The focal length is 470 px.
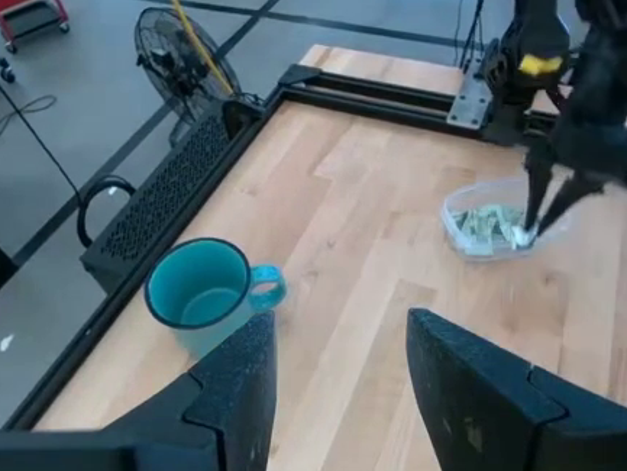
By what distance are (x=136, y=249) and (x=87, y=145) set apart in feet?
4.351

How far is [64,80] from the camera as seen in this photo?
2396mm

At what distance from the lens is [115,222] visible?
3.226 ft

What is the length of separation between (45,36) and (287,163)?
2.710 meters

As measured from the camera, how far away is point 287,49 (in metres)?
2.485

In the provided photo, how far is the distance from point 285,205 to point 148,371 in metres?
0.291

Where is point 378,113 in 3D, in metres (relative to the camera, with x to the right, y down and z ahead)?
(0.107, -0.201, 0.782)

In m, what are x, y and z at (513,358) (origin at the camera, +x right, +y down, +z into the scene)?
(0.033, 0.020, 0.079)

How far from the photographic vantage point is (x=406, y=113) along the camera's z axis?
76.8cm

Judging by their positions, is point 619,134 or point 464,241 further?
point 464,241

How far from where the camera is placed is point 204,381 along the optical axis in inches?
2.75

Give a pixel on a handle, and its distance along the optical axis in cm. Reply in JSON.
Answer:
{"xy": [280, 286], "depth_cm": 53.6}

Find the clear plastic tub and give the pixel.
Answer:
[494,225]

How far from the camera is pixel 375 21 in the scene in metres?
2.610

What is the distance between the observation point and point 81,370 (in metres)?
0.526

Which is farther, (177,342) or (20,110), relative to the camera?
(20,110)

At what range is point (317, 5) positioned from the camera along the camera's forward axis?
2.772 meters

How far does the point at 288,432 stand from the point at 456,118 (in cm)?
53.2
